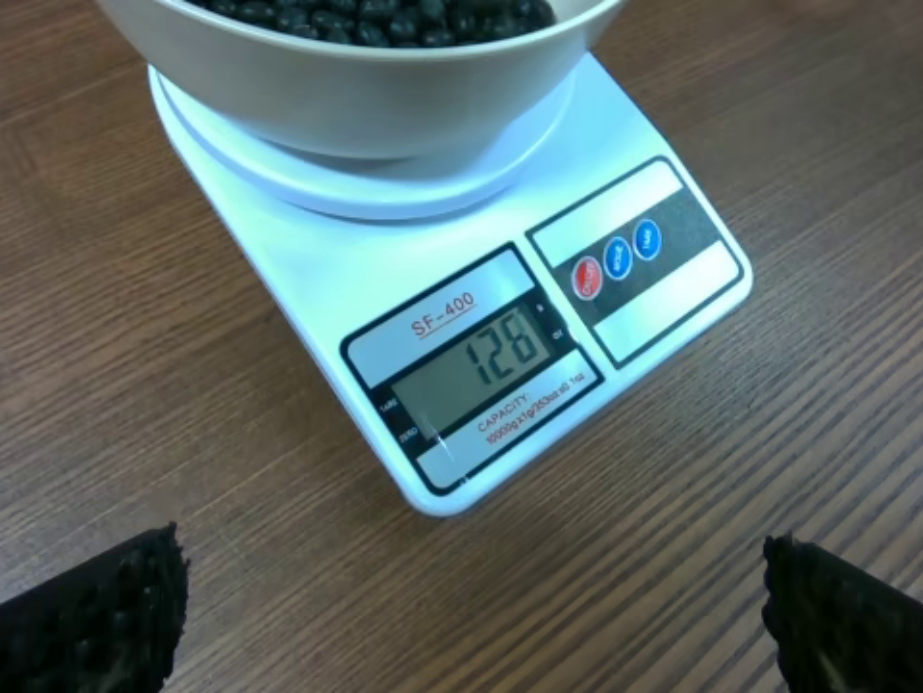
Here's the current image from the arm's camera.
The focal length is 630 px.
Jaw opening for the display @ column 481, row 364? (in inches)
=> 0.8
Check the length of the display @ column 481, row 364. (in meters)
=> 0.049
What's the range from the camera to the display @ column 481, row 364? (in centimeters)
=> 19.7
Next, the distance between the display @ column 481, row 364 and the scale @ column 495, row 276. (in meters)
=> 0.030
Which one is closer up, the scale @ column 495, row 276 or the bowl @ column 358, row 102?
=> bowl
